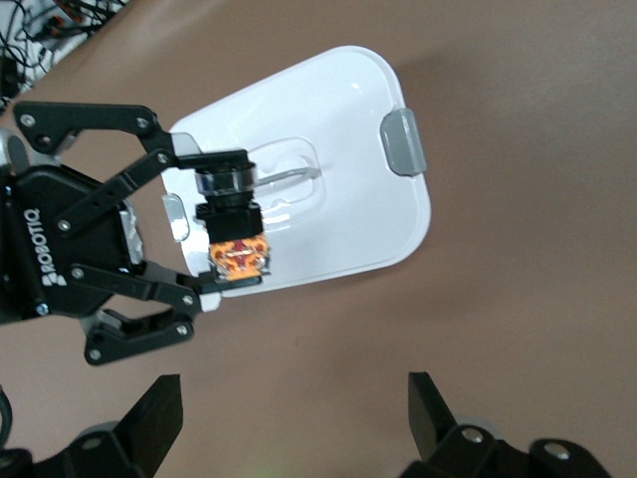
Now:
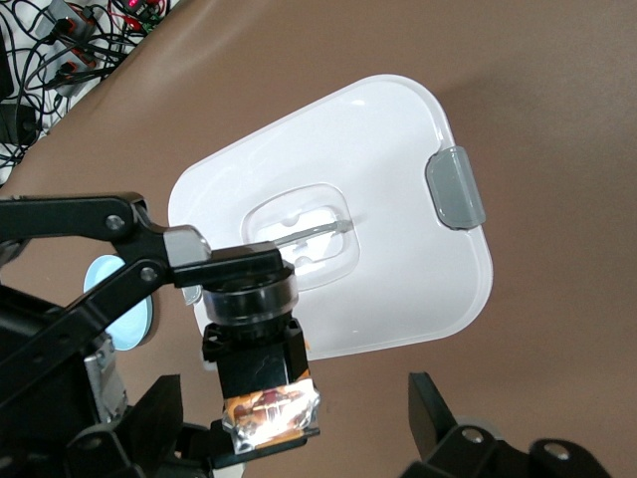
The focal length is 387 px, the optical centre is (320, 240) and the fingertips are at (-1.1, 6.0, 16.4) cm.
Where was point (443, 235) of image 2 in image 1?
[392, 180]
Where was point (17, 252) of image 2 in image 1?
[72, 142]
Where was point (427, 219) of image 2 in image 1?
[380, 167]
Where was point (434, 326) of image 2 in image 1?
[380, 255]
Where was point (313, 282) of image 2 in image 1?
[286, 220]
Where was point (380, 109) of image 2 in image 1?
[345, 74]
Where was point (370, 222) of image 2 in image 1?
[335, 169]
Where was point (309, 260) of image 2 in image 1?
[283, 201]
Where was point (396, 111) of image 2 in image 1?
[358, 76]
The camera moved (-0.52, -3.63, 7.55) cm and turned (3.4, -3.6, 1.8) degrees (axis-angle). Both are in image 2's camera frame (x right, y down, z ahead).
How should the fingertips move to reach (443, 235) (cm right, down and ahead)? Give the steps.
In image 1: (392, 180)
Lens distortion: small
Corrected for the turn = (392, 180) rotated by (-3.4, 3.6, -1.8) degrees = (415, 200)
Disparity in y = 200 - 235 = -35 px
Pixels from centre = 200 - 240 = -40 px
Depth = (focal length × move down - pixels from centre × move ahead) / disparity = (387 × (-3.63) - (-40) × 7.55) / (-35) = (-1404.81 - (-302)) / (-35) = -1102.81 / (-35) = 31.5 cm
Right of the camera = (x - centre x) × depth / focal length = (443 - 320) × 31.5 / 387 = 10.0 cm
Down from the camera = (y - centre y) × depth / focal length = (235 - 240) × 31.5 / 387 = -0.4 cm
Offset = (right, down, depth) - fingertips = (10.0, -0.4, 31.5) - (-1.1, 6.0, 16.4) = (11.1, -6.4, 15.1) cm
Between the fingers? no
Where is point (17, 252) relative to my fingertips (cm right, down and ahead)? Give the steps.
In image 1: (72, 142)
Lens distortion: small
Corrected for the turn = (72, 142) rotated by (-3.4, 3.6, -1.8) degrees = (105, 176)
Disparity in x = 105 - 17 = 88 px
Pixels from centre = 105 - 320 = -215 px
Depth = (focal length × move right - pixels from centre × move ahead) / disparity = (387 × (-0.52) - (-215) × 7.55) / 88 = (-201.24 - (-1623.25)) / 88 = 1422.01 / 88 = 16.2 cm
Right of the camera ≈ -12.9 cm
Down from the camera ≈ 0.5 cm
Offset = (right, down, depth) - fingertips = (-12.9, 0.5, 16.2) - (-1.1, 6.0, 16.4) = (-11.8, -5.5, -0.2) cm
Between the fingers? no
